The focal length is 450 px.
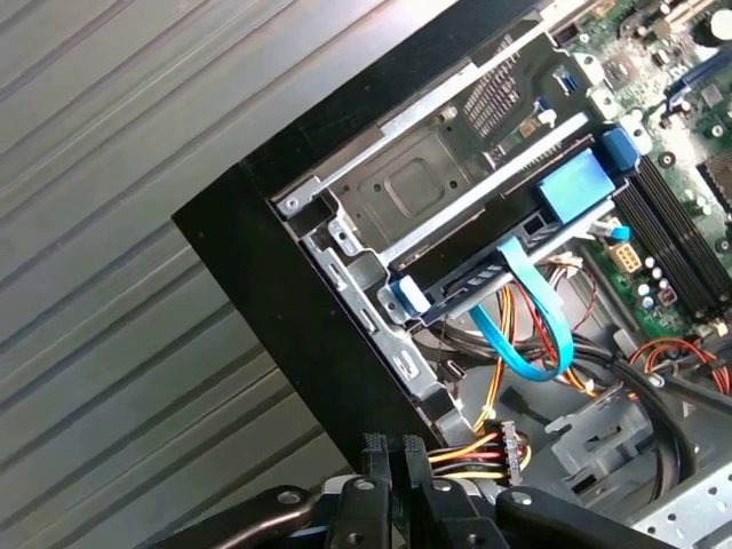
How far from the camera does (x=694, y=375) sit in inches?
11.69

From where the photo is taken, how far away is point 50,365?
14.36 inches

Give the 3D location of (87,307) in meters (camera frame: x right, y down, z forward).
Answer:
(-0.225, 0.021, 0.362)

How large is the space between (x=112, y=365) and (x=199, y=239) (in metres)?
0.248

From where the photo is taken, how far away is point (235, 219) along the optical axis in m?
0.175

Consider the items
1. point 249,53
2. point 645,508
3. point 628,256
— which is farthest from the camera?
point 249,53

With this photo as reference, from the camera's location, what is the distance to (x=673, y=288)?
12.72 inches

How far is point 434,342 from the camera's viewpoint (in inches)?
11.21

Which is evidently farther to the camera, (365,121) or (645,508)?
(645,508)

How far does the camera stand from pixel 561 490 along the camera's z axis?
291 mm

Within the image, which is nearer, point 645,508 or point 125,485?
point 645,508

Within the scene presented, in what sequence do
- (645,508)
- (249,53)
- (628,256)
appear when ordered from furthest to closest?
(249,53)
(628,256)
(645,508)

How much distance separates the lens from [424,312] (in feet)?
0.652

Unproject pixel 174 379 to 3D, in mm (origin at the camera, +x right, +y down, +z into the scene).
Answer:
(-154, 79, 362)

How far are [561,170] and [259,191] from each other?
12.3cm

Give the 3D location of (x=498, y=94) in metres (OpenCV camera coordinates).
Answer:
(0.076, -0.107, 0.258)

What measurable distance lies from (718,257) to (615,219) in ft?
0.273

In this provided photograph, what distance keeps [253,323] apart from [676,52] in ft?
1.149

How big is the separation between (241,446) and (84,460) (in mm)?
132

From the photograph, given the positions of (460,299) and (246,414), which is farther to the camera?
(246,414)

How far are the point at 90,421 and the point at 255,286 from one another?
0.285 metres

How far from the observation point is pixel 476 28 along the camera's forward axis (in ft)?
0.557

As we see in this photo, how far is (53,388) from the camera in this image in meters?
0.366
